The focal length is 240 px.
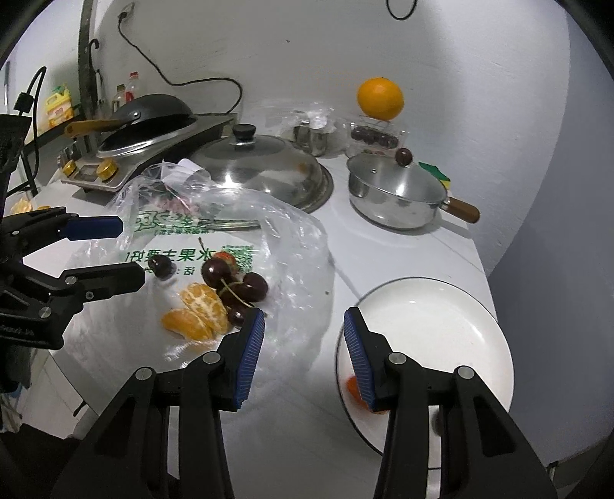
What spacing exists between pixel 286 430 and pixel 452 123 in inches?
26.48

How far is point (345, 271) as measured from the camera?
10.61 inches

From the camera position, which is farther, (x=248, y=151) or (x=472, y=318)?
(x=248, y=151)

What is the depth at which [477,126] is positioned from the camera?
0.42 meters

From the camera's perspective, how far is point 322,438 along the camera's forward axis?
0.14m

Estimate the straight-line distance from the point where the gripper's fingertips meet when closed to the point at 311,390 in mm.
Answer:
86

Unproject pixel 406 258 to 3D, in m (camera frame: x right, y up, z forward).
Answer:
(0.137, -0.009, 0.295)

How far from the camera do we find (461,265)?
0.961ft

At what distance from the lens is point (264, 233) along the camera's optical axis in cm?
26.8

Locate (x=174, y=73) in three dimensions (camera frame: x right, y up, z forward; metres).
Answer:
(-0.436, 0.599, 0.536)

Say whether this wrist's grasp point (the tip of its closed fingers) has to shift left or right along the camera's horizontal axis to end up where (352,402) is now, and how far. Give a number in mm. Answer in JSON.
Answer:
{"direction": "right", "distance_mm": 34}

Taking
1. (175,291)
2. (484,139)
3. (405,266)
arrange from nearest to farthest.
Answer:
(175,291) → (405,266) → (484,139)

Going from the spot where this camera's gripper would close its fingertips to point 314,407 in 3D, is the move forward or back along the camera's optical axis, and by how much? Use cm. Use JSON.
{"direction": "forward", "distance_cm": 2.9}

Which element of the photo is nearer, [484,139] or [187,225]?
[187,225]

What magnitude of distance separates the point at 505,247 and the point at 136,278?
907mm

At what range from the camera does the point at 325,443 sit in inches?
5.31

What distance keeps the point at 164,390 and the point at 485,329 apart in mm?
272

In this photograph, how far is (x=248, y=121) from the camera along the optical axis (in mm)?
611

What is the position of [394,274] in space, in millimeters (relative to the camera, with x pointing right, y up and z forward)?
(111, -28, 272)

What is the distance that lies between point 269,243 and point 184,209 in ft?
0.46

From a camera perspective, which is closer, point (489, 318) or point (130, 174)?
point (489, 318)

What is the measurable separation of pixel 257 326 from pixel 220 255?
0.468 ft

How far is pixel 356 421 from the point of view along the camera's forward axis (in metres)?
0.12

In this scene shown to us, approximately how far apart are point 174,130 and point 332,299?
454mm

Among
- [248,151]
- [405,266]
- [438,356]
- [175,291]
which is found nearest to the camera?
[438,356]

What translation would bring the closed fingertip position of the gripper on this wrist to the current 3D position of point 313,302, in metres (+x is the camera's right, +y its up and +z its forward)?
(0.007, -0.004, 0.054)

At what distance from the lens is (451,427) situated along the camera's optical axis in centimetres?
4.7
